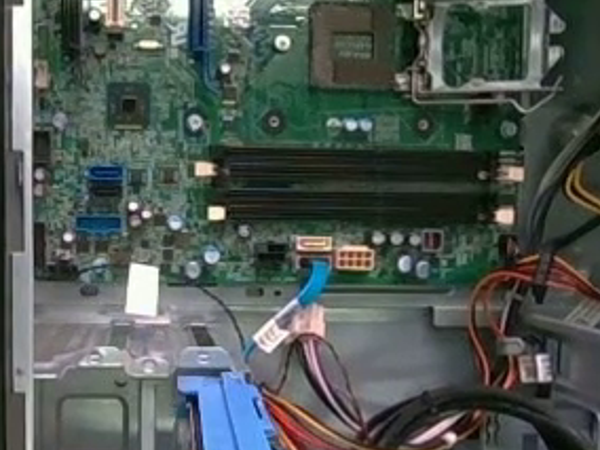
- Pick the nearer of the point at 41,370 and the point at 231,170.
= point at 41,370
- What distance separates the point at 402,294 from the point at 330,58, in mm?
= 125
- How far from the camera would you say the point at 472,129 is, in mm?
= 435
- Estimate the distance that separates the point at 41,370 and the point at 231,170. Answer in mm.
= 168
- What depth would a depth sensor at the camera report for the point at 330,58, in mm?
= 421
